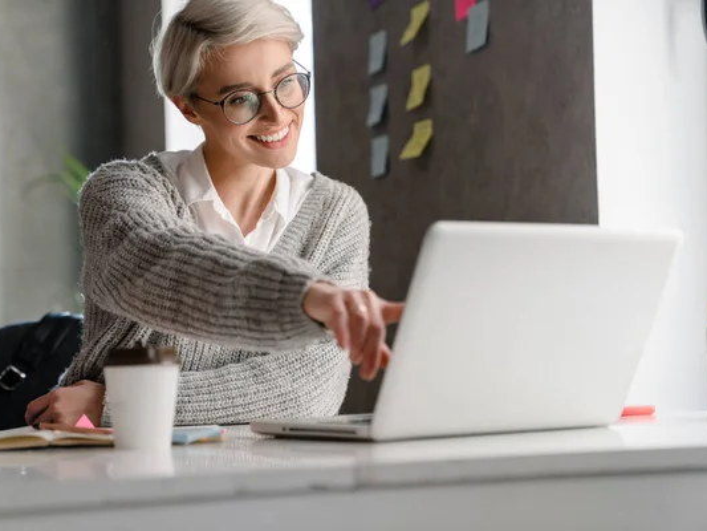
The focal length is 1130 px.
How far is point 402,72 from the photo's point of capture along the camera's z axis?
2903mm

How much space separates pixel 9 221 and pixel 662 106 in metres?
2.48

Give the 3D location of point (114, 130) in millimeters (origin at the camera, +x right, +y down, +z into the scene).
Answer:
(-882, -498, 4171)

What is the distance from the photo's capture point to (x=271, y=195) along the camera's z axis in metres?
1.79

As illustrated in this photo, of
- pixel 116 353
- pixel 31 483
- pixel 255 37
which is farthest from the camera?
pixel 255 37

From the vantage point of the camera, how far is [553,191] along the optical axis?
2.35m

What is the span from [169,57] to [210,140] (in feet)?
0.46

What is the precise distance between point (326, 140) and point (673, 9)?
4.23ft

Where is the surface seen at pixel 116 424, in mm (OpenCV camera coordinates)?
(-208, 139, 991)

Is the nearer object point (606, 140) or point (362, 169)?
point (606, 140)

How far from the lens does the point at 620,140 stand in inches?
87.4

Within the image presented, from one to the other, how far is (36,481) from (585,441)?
0.46 m

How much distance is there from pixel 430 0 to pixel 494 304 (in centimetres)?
193

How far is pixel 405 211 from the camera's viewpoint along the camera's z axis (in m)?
2.92

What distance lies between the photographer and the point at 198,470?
28.6 inches

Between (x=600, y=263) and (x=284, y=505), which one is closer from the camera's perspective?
(x=284, y=505)

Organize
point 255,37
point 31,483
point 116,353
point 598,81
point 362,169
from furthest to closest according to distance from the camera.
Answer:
1. point 362,169
2. point 598,81
3. point 255,37
4. point 116,353
5. point 31,483

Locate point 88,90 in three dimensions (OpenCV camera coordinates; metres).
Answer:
(-0.97, -0.64, 4.14)

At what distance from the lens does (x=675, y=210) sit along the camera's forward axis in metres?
2.22

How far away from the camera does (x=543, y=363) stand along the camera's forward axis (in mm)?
1035

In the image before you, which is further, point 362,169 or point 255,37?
point 362,169

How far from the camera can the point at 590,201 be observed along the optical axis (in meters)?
2.23

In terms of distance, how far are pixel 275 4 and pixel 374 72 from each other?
1311 millimetres
